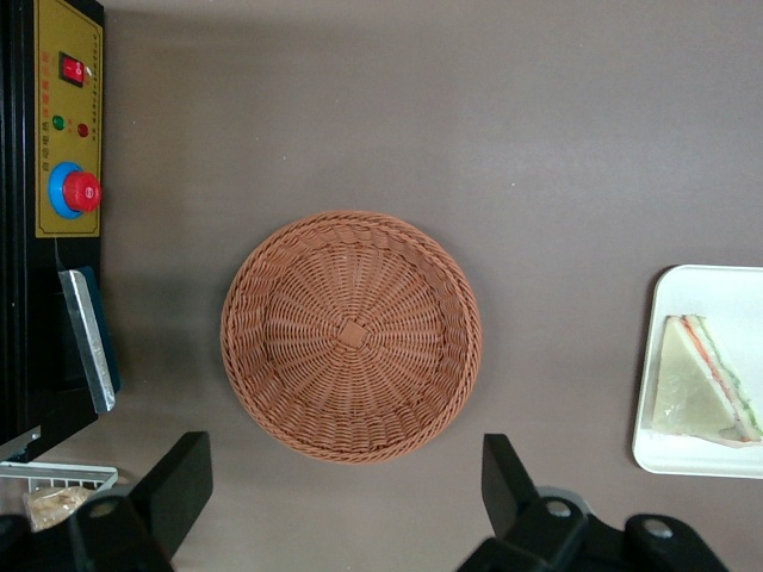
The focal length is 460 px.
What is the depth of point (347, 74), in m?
0.523
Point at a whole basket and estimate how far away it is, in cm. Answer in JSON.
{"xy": [351, 330], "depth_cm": 55.4}
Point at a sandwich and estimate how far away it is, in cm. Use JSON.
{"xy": [700, 399], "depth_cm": 55.5}
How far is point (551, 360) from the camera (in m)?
0.569
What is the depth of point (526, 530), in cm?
9.6
